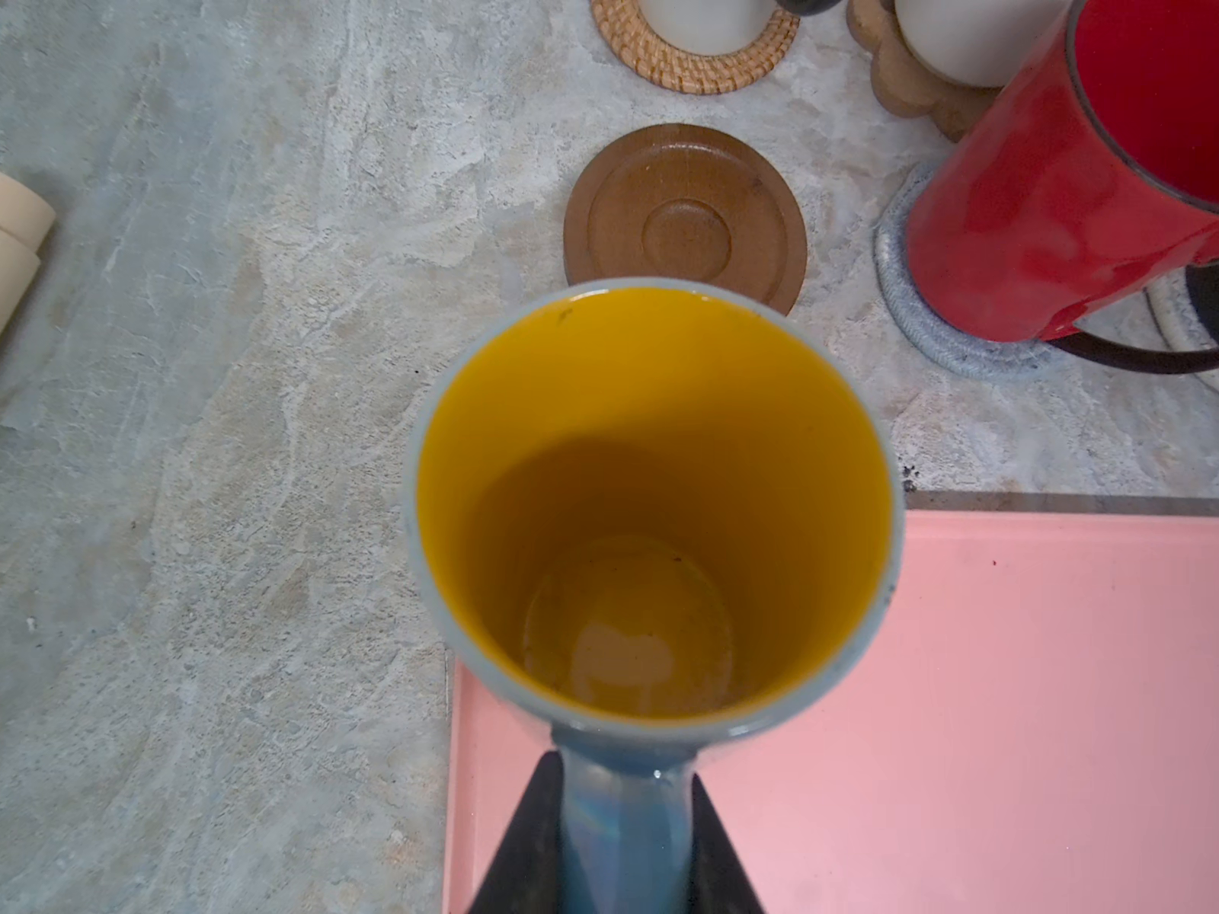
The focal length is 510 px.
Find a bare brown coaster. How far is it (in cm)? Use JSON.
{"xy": [682, 207], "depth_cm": 23.4}
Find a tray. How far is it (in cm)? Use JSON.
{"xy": [1083, 737], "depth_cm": 20.7}
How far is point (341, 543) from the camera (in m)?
0.21
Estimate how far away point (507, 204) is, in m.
0.24
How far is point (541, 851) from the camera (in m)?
0.06
